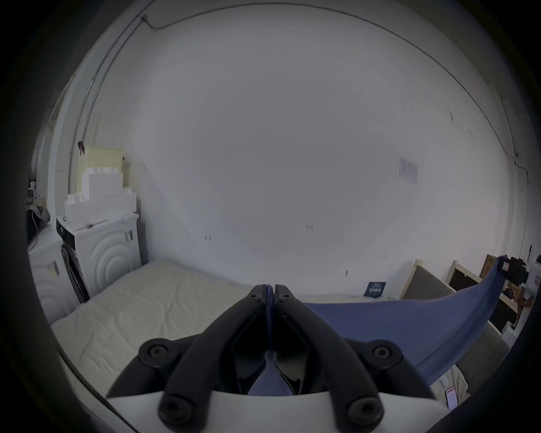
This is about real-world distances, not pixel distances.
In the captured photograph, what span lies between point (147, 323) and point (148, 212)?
34.78 inches

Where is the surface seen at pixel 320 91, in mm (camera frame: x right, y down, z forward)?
(316, -800, 780)

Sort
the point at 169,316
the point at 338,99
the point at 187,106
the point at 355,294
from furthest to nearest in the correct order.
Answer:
the point at 355,294
the point at 187,106
the point at 338,99
the point at 169,316

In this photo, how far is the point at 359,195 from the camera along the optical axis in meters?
0.889

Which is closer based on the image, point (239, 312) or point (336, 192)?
point (239, 312)

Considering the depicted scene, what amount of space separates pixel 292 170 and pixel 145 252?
4.575 ft

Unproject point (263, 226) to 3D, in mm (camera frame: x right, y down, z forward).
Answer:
(-47, 57, 974)

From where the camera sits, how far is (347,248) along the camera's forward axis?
3.124 ft

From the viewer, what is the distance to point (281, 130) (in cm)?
85.9

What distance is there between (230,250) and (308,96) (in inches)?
43.99

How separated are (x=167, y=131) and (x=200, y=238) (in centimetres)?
84.0

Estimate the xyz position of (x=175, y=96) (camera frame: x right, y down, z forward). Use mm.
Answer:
(-737, -927, 852)

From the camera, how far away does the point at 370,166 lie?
84.7 centimetres

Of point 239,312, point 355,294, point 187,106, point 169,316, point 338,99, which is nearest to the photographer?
point 239,312

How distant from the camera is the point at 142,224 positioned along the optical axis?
107.4 centimetres

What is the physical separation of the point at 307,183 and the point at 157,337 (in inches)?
43.49

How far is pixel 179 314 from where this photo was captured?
612 millimetres

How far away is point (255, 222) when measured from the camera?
0.975 meters

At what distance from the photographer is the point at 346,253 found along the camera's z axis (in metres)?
0.958

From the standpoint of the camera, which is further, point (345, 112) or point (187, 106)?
point (187, 106)

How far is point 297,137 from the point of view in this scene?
85.9 cm

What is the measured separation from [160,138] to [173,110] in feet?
0.798

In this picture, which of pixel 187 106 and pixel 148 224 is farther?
pixel 148 224
